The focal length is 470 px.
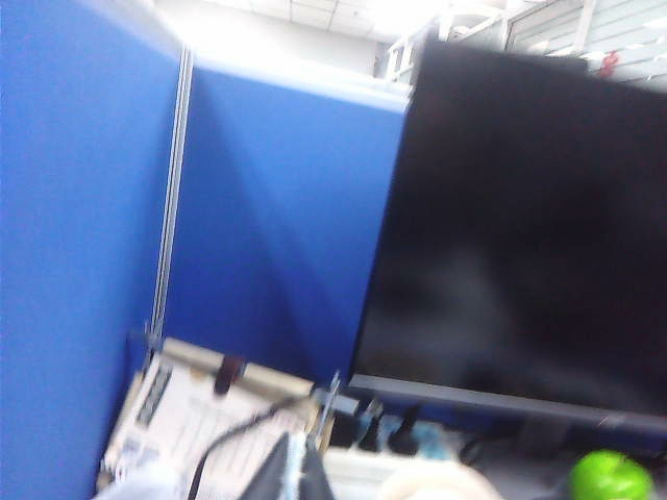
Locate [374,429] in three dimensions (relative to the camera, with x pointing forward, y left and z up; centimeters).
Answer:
(58.2, -4.0, -21.9)

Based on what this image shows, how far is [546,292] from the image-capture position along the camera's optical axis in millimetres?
502

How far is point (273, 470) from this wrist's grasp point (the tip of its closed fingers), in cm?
1.3

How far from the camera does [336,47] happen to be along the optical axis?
419.1 centimetres

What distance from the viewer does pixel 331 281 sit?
62.6cm

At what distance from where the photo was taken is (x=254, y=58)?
550 millimetres

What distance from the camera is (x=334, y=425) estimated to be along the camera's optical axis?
56.3 cm

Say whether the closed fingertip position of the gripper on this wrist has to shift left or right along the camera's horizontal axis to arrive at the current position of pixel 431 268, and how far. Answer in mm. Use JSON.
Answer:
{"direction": "right", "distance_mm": 100}

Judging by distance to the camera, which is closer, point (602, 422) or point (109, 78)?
point (109, 78)

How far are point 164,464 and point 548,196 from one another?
45.4cm

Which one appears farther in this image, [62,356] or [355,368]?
[355,368]

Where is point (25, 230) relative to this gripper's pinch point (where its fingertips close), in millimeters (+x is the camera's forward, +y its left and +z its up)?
(156, 158, 49)

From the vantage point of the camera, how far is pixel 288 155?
57.6cm

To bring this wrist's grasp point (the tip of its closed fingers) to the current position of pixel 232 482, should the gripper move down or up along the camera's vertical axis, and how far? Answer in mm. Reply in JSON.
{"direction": "down", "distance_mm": 179}

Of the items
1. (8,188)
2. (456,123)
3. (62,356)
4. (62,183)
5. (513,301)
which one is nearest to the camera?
(8,188)

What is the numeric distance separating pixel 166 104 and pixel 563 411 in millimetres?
549

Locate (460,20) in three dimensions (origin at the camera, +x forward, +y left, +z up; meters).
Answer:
(3.765, -0.931, 1.831)

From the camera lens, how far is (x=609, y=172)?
0.478m

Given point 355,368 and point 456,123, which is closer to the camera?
point 456,123

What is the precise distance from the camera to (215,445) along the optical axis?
45.0cm

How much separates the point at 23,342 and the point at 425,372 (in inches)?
14.60

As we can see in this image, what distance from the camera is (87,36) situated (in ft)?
0.937

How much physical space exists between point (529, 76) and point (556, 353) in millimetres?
292

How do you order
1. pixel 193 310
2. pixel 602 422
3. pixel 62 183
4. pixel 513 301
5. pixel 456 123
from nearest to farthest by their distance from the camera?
pixel 62 183 → pixel 456 123 → pixel 513 301 → pixel 602 422 → pixel 193 310

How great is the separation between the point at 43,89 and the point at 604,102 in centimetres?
46.6

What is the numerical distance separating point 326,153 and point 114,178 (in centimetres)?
26.6

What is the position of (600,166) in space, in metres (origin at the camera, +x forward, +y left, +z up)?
(0.476, -0.258, 0.085)
